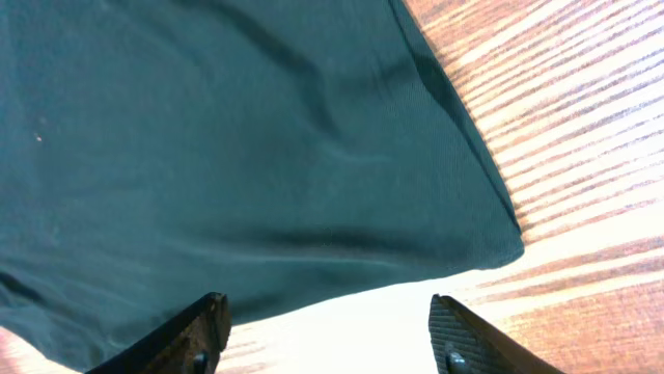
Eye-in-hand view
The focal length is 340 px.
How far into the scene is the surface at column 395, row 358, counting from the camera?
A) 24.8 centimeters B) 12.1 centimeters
A) 24.8 centimeters
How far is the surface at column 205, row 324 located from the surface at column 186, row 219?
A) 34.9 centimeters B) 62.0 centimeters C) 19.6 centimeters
C) 19.6 centimeters
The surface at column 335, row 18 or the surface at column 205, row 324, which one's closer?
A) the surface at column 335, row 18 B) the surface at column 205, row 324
B) the surface at column 205, row 324
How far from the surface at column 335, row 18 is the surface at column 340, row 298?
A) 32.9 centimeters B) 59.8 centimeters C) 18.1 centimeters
C) 18.1 centimeters
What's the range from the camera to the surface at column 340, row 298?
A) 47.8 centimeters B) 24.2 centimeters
B) 24.2 centimeters
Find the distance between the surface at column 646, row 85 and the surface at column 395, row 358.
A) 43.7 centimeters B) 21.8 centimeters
B) 21.8 centimeters
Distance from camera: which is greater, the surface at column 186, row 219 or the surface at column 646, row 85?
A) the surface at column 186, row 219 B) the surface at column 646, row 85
A) the surface at column 186, row 219
